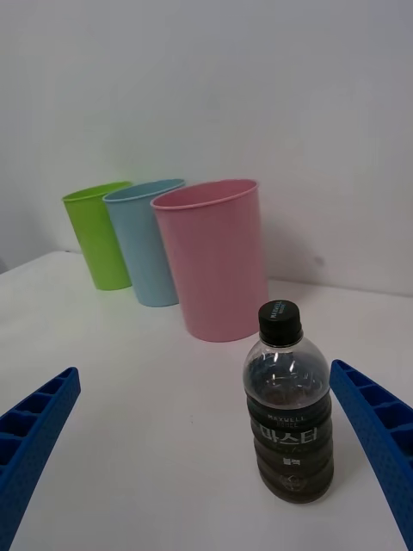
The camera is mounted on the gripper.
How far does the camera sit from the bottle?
around 0.245m
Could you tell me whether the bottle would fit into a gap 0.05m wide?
no
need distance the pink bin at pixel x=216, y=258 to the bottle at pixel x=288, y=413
around 0.261m
